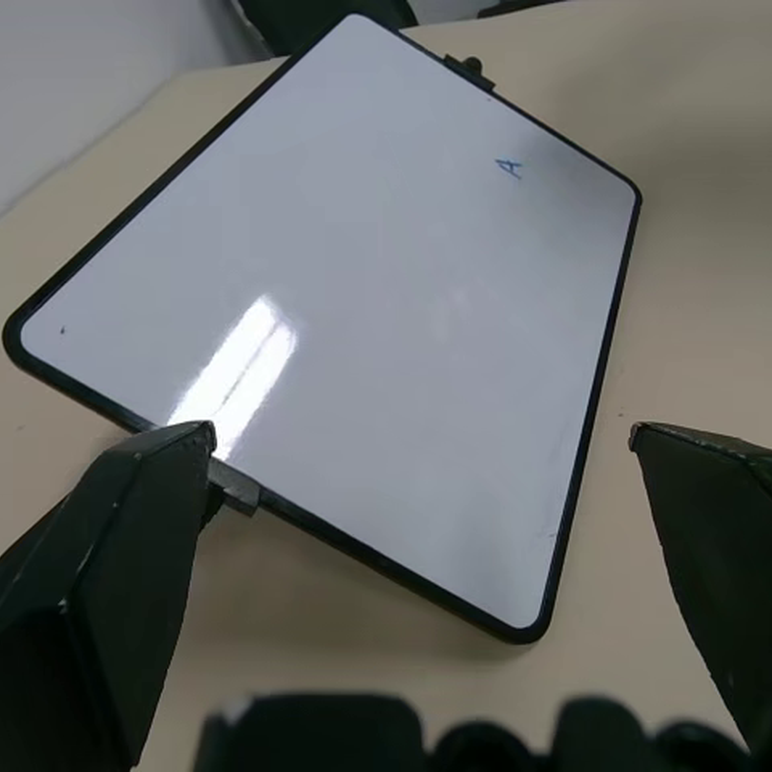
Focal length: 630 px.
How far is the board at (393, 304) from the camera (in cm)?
25.8
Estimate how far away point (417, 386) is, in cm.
24.5
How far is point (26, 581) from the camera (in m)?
0.060
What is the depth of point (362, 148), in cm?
30.0
